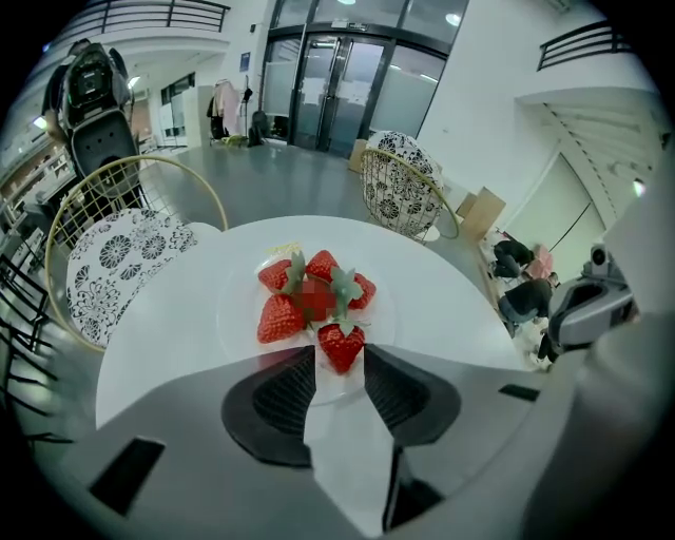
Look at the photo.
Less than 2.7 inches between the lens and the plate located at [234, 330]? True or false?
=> false
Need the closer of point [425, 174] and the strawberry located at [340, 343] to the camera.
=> the strawberry located at [340, 343]
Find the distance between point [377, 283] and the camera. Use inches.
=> 6.3 inches
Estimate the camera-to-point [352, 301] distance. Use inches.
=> 5.1 inches
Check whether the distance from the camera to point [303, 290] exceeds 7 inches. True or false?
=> false
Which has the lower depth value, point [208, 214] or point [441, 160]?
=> point [208, 214]
